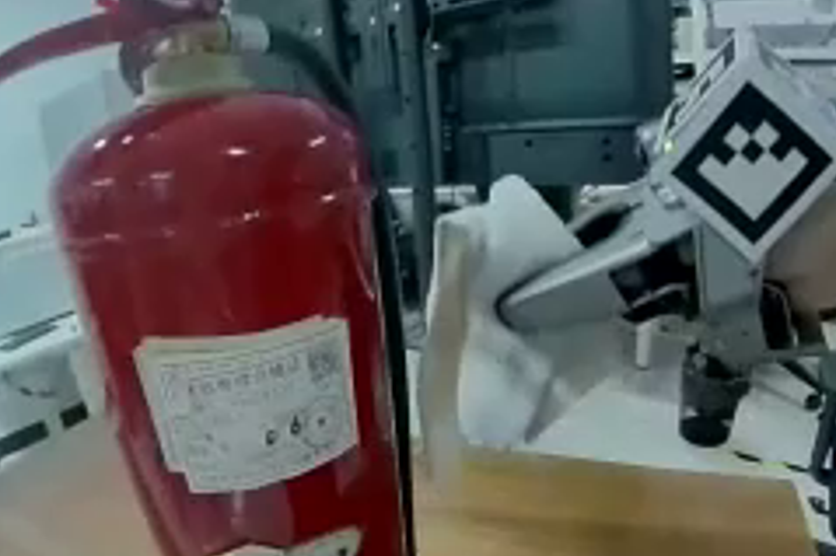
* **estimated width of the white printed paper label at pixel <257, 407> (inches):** 3
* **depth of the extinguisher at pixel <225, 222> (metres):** 0.15
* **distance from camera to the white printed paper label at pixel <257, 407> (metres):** 0.17
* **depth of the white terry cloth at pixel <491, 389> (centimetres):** 31
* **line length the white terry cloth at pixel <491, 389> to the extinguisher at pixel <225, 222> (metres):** 0.21
